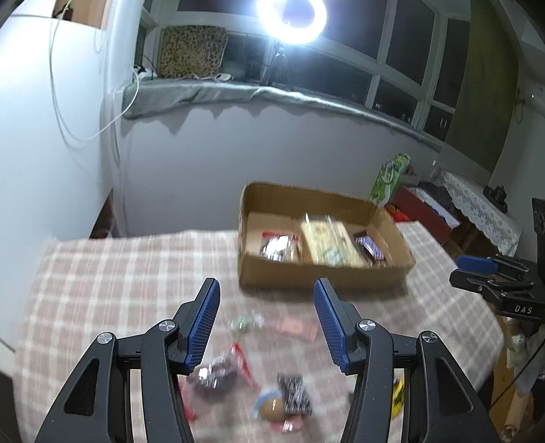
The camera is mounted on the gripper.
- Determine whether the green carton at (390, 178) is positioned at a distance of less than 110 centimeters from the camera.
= yes
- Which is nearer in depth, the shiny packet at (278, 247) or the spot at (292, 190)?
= shiny packet at (278, 247)
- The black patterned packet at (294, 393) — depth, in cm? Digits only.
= 16.2
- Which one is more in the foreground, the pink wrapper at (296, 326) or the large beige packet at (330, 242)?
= pink wrapper
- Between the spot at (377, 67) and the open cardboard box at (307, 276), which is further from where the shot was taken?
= spot at (377, 67)
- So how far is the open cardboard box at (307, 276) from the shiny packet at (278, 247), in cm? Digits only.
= 5.6
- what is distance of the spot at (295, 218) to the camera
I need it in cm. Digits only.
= 40.4
